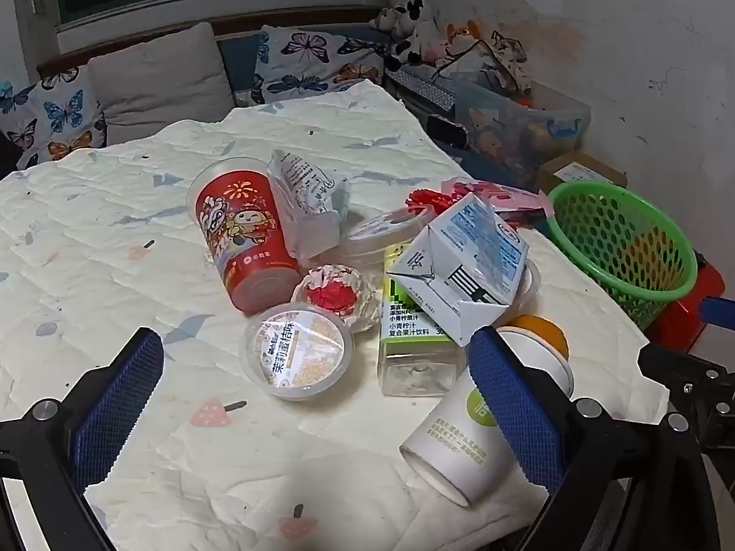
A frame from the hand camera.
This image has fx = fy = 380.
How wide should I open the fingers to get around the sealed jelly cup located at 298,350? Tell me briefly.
6.7 cm, roughly.
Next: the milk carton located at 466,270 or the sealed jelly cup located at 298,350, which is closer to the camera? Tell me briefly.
the milk carton
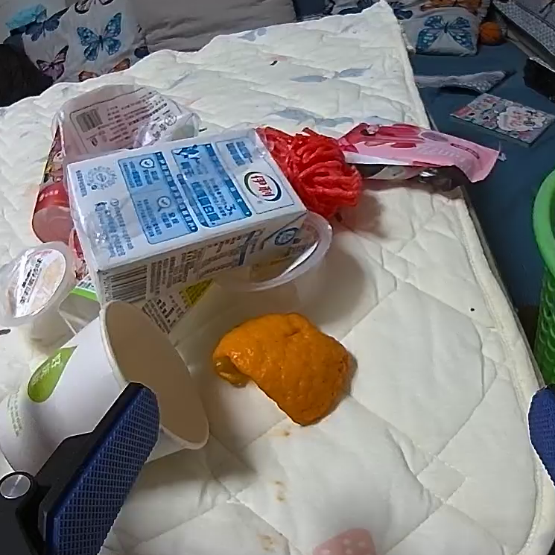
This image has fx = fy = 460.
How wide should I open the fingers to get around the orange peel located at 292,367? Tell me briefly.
6.2 cm, roughly.
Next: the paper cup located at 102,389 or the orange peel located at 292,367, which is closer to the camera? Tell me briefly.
the paper cup
